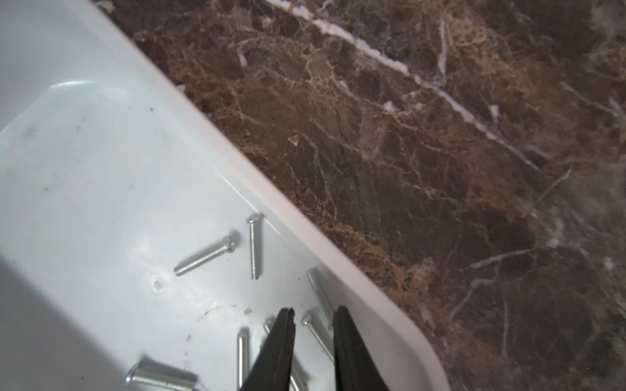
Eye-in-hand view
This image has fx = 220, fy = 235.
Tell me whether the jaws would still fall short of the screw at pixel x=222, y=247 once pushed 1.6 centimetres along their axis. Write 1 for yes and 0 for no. 1
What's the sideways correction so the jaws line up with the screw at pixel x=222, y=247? 50 millimetres to the left.
